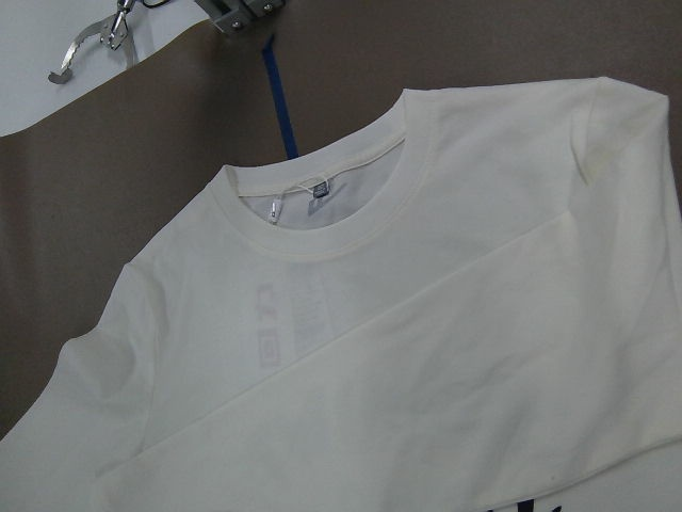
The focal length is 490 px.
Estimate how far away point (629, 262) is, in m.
0.307
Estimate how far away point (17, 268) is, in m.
0.521
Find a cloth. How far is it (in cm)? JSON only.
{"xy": [443, 333], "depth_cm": 34.4}
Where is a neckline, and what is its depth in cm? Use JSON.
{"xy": [406, 123], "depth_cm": 37.9}
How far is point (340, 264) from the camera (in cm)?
38.2
